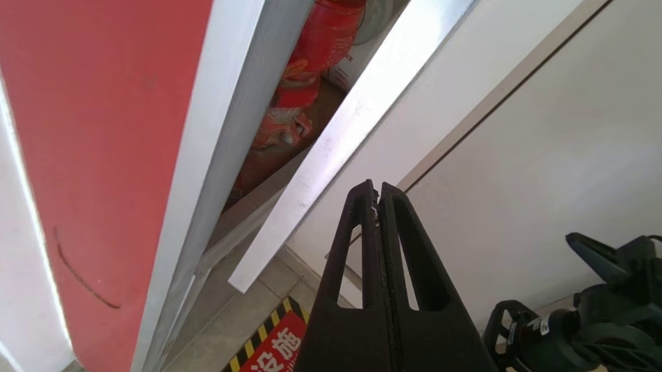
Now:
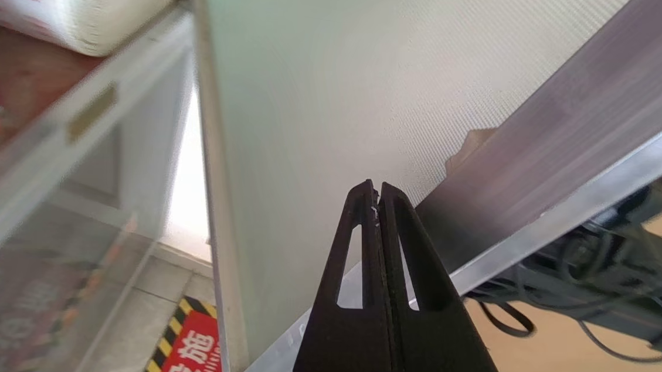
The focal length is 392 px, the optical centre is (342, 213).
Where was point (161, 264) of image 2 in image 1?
[279, 263]
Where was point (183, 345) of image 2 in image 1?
[277, 337]
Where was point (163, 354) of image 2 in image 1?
[259, 338]
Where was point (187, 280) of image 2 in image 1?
[295, 284]
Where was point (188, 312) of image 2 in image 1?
[287, 310]
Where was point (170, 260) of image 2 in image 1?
[287, 262]
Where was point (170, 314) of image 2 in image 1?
[273, 307]
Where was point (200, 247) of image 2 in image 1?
[317, 258]
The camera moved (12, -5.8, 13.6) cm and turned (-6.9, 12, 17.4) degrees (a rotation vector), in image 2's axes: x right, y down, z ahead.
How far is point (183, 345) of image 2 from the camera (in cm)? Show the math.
Match in image 1: (277, 337)
Lens distortion: small
Without the rotation = (277, 337) rotated by (6.9, -12, -17.4) degrees = (228, 318)
Disparity in x = 228 - 183 = 45 px
Pixels from centre = 228 - 342 = -114 px
Depth = (focal length × move right - pixels from centre × move ahead) / disparity = (392 × 12 - (-114) × 13.6) / 45 = (4704 - (-1550.4)) / 45 = 6254.4 / 45 = 139.0 cm
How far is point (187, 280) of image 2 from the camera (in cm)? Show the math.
Match in image 1: (295, 284)
Lens distortion: small
Without the rotation = (295, 284) rotated by (6.9, -12, -17.4) degrees = (228, 262)
Disparity in x = 228 - 187 = 41 px
Pixels from centre = 228 - 342 = -114 px
Depth = (focal length × move right - pixels from centre × move ahead) / disparity = (392 × 12 - (-114) × 13.6) / 41 = (4704 - (-1550.4)) / 41 = 6254.4 / 41 = 152.5 cm
